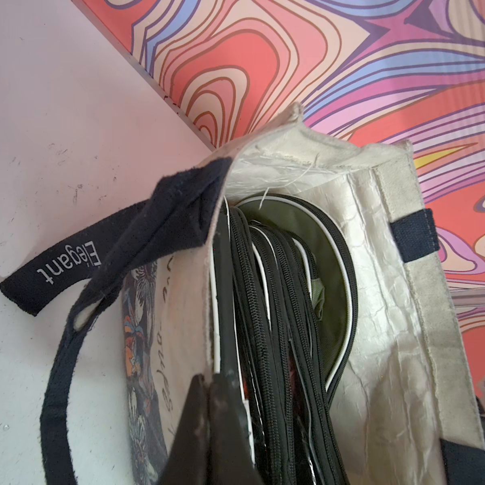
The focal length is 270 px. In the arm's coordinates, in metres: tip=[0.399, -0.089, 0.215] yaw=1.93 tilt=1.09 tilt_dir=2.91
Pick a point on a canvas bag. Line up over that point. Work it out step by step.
Canvas bag: pixel (403, 413)
Where the gripper would land: (27, 368)
Gap right in the picture: about 0.242 m
Gap up in the picture: about -0.038 m
Picture right, in the arm's axes = (cos(yaw), sin(yaw)) = (cos(1.93), sin(1.93)) = (-0.352, 0.936)
Picture up, in the arm's axes = (-sin(yaw), cos(yaw)) = (-0.936, -0.352)
Move = gap right * picture right + gap up * picture up = 0.242 * (-0.352, 0.936) + (-0.038) * (-0.936, -0.352) = (-0.050, 0.240) m
New position = tip + move = (0.399, -0.089) + (-0.050, 0.240) = (0.349, 0.151) m
Distance to move = sqrt((-0.050)^2 + 0.240^2) = 0.245 m
Lined up to begin with (within 0.02 m)? 0.245 >= 0.02, so no
